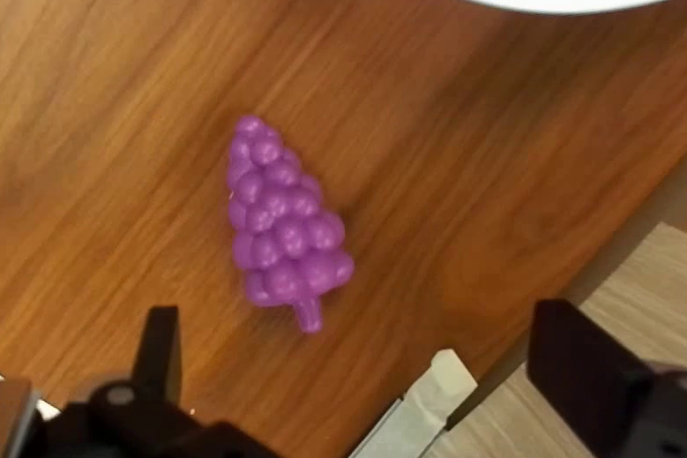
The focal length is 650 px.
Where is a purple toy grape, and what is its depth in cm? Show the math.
Location: (291, 258)
Edges: (254, 117), (312, 331)
Size in pixels = sqrt((312 - 254)^2 + (331 - 117)^2) = 222 px
Physical size: about 8.6 cm
Distance = focal length * physical size / size in pixels = 650 * 8.6 / 222 = 25.2 cm
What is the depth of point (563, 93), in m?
0.252
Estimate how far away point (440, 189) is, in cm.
26.2
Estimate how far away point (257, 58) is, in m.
0.244
